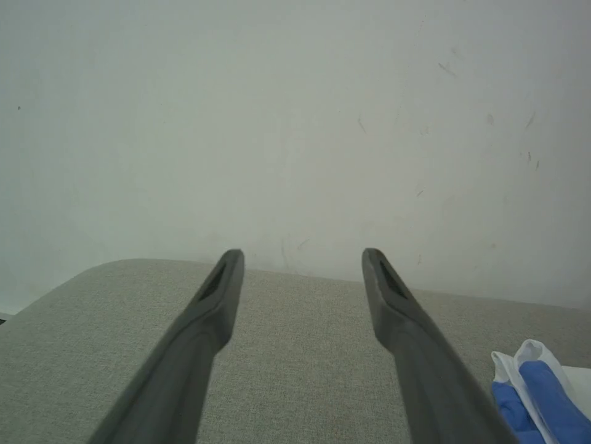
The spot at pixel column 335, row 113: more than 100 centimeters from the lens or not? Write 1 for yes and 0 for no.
0
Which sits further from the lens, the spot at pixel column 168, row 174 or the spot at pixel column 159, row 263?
The spot at pixel column 168, row 174
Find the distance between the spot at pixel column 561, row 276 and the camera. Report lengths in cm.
51.3 centimeters
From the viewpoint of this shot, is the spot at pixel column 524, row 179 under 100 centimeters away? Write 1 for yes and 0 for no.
1
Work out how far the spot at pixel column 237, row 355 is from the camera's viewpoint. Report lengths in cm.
29.3 centimeters
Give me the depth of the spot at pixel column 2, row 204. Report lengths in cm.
63.5 centimeters
